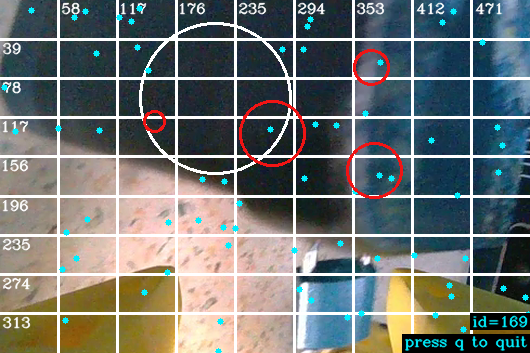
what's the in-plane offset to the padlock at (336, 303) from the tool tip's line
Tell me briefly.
Translate 1.6 centimetres right and 2.7 centimetres down.

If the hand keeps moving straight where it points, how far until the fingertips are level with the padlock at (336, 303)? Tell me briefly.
Roughly 2.0 centimetres ahead of the tips.

